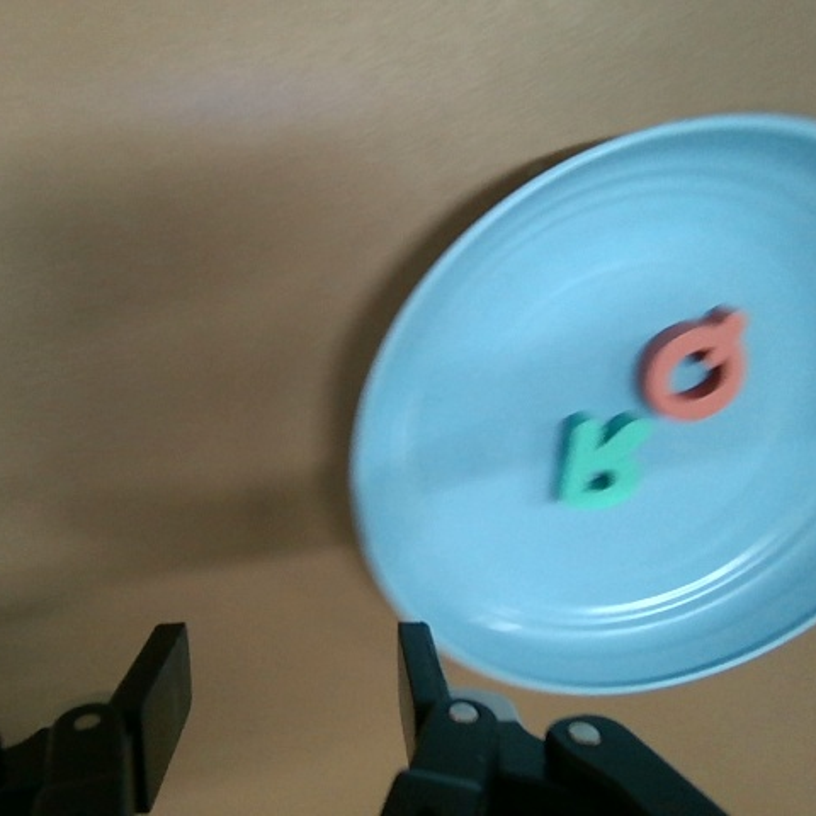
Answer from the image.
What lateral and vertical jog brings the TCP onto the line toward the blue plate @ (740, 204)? Right 13.1 cm, up 11.7 cm
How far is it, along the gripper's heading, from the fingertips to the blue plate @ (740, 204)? 4.2 cm
